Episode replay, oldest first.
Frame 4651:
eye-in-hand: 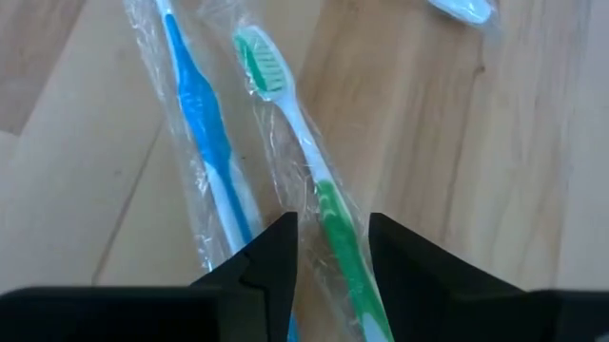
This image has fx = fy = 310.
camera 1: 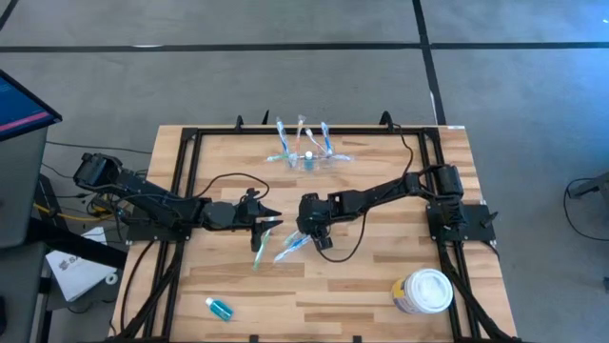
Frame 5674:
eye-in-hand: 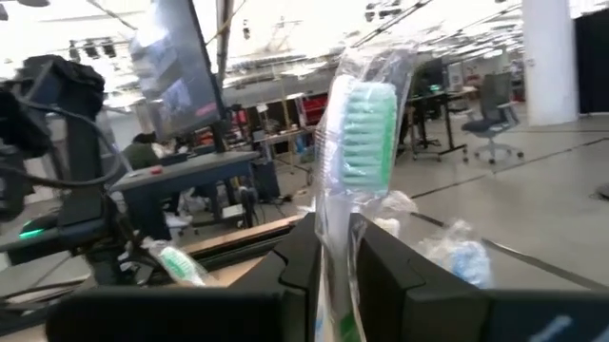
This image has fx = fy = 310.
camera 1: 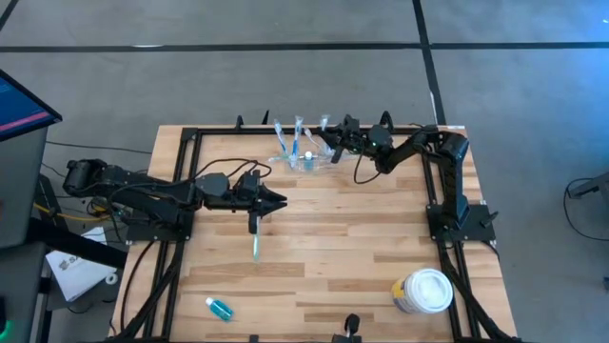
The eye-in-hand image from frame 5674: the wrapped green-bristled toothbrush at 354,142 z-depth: 9.4 cm.
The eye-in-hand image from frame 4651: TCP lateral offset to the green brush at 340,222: Right: 0.3 cm.
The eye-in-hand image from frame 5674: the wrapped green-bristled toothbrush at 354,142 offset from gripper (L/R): Right: 0.5 cm.
